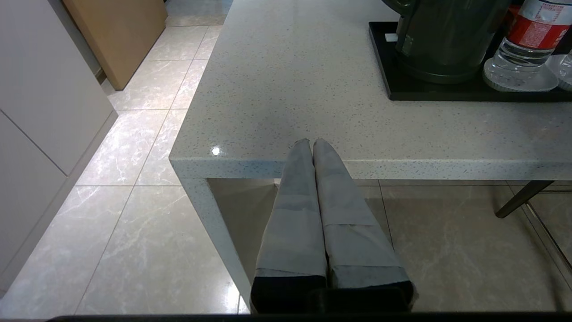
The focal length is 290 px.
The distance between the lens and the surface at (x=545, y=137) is 0.40 meters.
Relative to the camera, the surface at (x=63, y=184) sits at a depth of 1.58 meters.
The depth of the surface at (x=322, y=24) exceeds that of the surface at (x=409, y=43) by 0.16 meters.
